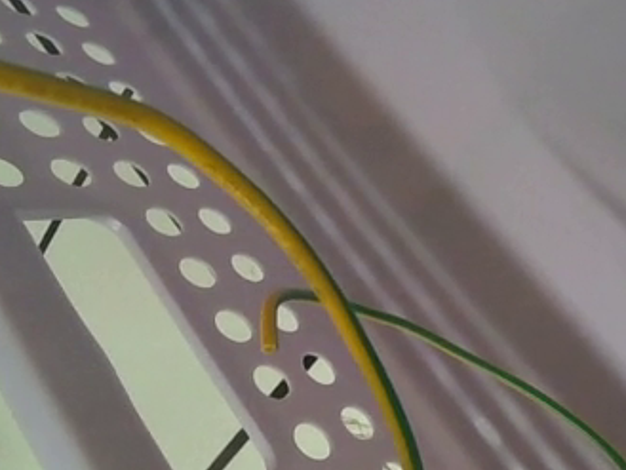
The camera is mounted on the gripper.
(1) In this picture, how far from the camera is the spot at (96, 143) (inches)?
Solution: 6.8
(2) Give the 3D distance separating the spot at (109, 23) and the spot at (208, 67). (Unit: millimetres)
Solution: 31
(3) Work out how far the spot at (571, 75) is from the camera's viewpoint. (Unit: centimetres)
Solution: 15.2
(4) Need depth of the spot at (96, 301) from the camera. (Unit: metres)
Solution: 0.244
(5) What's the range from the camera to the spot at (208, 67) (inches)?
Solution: 8.4
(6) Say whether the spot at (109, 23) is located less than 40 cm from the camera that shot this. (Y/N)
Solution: Y
